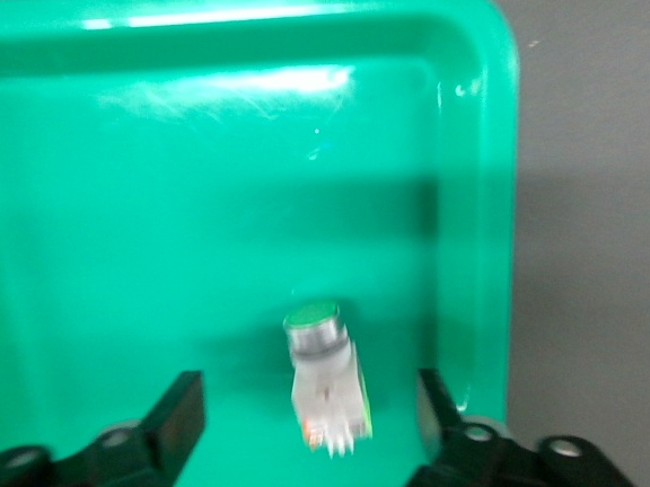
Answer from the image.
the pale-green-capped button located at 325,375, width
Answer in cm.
Looks like 3.1 cm.

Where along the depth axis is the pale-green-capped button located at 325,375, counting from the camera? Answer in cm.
About 19.0 cm from the camera.

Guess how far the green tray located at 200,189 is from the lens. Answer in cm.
It's roughly 20.1 cm from the lens.

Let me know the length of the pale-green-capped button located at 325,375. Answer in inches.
2.7 in.

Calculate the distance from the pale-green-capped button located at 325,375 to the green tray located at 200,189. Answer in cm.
Approximately 10.1 cm.

